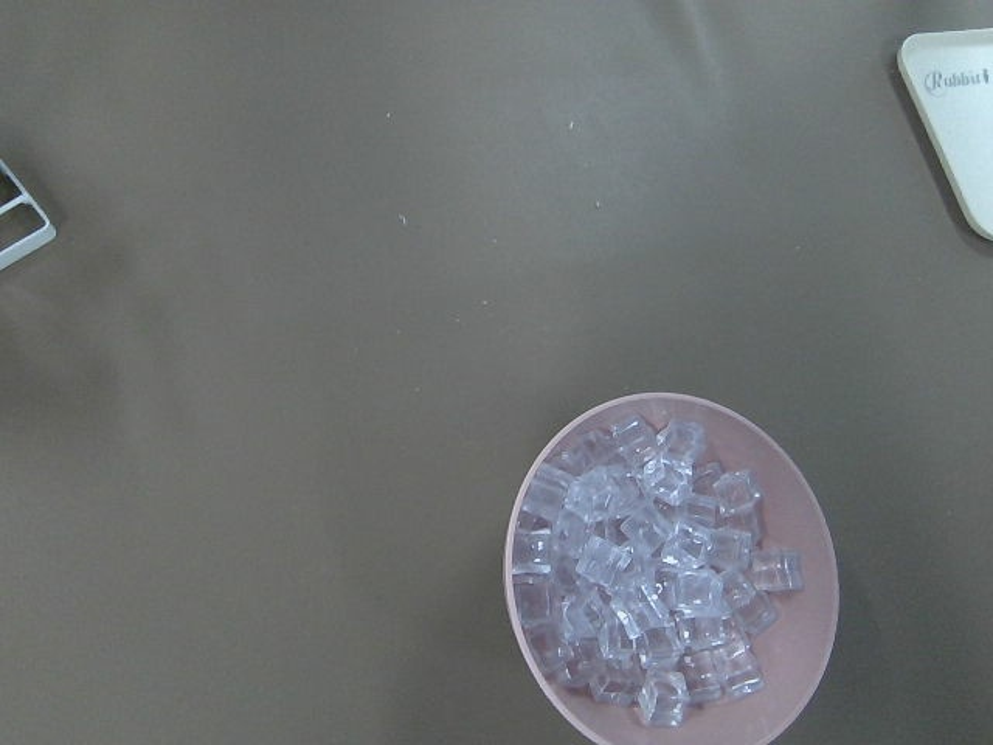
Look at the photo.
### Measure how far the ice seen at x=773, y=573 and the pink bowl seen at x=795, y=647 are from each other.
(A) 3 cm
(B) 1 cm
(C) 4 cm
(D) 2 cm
C

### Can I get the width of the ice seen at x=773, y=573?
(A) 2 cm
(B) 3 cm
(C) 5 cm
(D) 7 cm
B

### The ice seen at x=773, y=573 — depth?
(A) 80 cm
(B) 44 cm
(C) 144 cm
B

